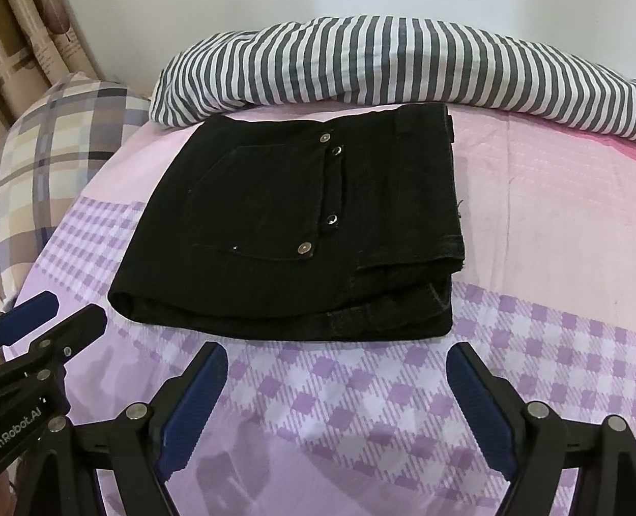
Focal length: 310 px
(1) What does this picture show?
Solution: A folded black garment with metal buttons lies on patterned bedding, with black gripper fingers in the foreground.
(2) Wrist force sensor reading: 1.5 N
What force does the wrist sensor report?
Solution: The wrist sensor reports a force of 1.5 N.
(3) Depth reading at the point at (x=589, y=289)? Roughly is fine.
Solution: Maybe 16 cm.
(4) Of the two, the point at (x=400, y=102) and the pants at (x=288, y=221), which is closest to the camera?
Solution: The pants at (x=288, y=221), by the look of it.
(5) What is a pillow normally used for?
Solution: Resting the head while sleeping
